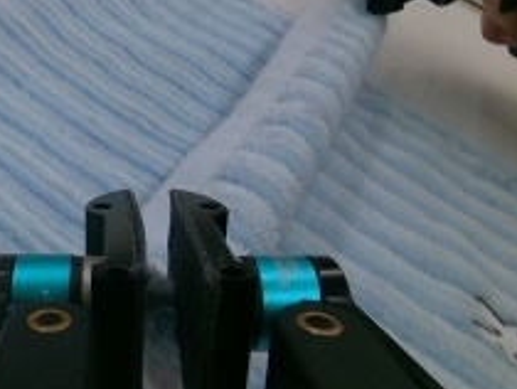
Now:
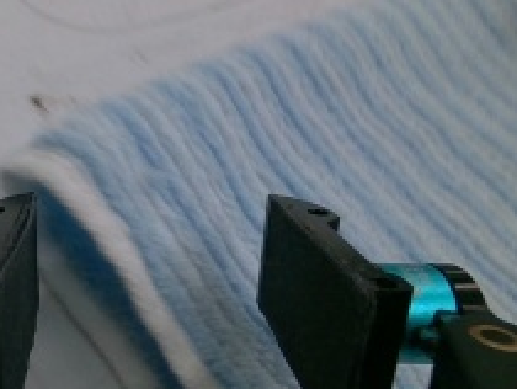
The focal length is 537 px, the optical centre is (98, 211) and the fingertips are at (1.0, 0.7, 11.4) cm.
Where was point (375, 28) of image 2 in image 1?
out of view
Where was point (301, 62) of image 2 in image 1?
out of view
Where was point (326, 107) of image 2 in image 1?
[18, 45]
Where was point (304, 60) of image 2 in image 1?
out of view
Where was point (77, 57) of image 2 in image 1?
out of view
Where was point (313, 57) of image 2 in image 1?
[5, 11]
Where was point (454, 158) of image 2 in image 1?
[139, 68]
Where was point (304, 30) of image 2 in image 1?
out of view
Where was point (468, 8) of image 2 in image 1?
out of view
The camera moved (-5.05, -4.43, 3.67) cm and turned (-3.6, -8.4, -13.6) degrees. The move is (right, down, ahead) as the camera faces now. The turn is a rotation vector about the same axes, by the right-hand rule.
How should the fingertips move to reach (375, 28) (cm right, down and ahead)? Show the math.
Same point in image 1: out of view, so can't triangulate
Depth ≈ 20.1 cm
Right of the camera ≈ 10.5 cm
Down from the camera ≈ -7.0 cm
From the fingertips = (right, down, depth) − fingertips = (10.5, -7.0, 20.1) − (1.0, 0.7, 11.4) = (9.5, -7.7, 8.7) cm
Would closing now pinch that exact spot? no
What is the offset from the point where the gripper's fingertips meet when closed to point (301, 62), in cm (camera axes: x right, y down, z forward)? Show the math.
Same point in image 1: out of view, so can't triangulate
Depth ≈ 17.7 cm
Right of the camera = (x − centre x) × depth / focal length = (301 − 98) × 17.7 / 537 = 6.7 cm
Down from the camera = (y − centre y) × depth / focal length = (62 − 211) × 17.7 / 537 = -4.9 cm
From the fingertips = (right, down, depth) − fingertips = (6.7, -4.9, 17.7) − (1.0, 0.7, 11.4) = (5.7, -5.6, 6.3) cm
Would closing now pinch that exact spot? no
